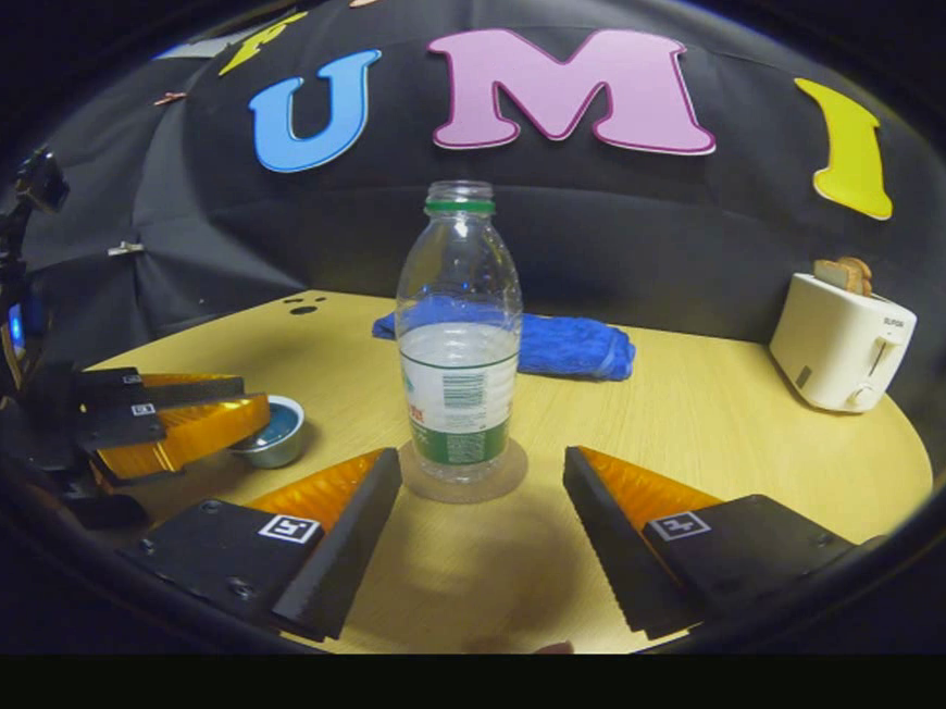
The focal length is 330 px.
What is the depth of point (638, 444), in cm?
24.6
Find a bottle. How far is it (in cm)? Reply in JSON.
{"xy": [457, 293], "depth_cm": 15.1}
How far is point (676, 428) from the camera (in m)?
0.26
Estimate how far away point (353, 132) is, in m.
0.44
